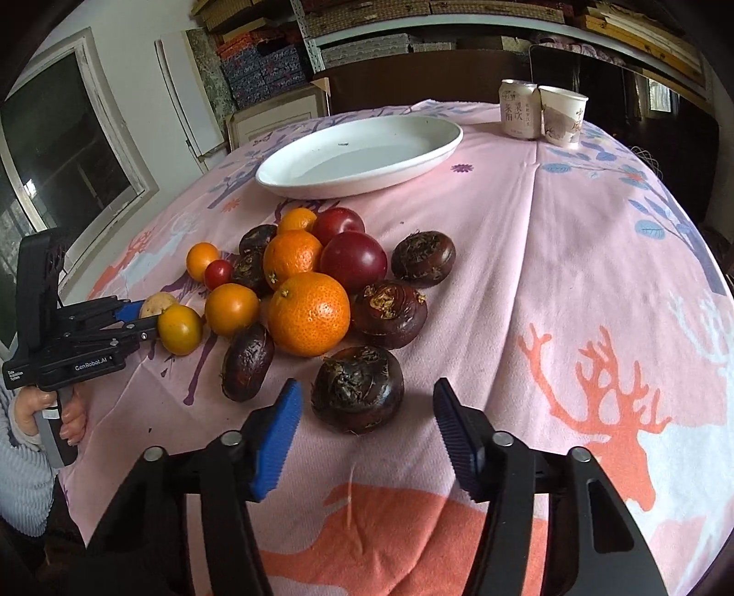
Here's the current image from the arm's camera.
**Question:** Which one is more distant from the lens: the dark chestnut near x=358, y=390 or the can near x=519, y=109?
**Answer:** can

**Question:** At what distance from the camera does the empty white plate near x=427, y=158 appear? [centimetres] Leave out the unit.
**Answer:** 22.0

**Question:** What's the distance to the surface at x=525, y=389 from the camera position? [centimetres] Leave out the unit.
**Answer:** 11.6

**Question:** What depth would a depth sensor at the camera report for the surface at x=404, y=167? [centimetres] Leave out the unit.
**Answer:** 21.7

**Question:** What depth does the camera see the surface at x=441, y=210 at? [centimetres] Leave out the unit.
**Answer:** 22.3

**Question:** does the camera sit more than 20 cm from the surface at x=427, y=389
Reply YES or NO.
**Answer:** NO

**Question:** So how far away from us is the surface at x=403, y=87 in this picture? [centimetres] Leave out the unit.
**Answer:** 88.4

